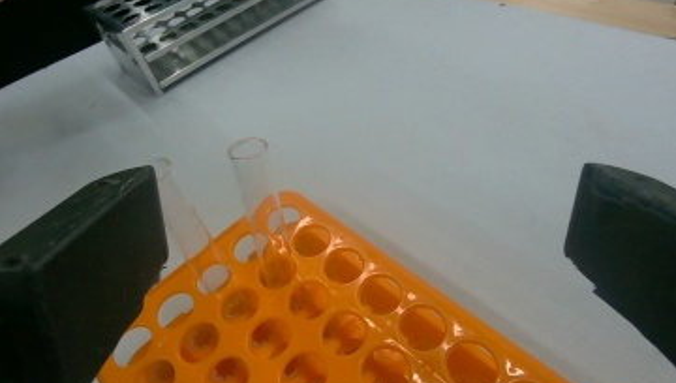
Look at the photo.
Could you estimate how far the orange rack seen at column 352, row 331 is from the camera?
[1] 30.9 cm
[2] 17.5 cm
2
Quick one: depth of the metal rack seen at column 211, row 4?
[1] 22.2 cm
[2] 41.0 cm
2
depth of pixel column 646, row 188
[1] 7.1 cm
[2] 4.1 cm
1
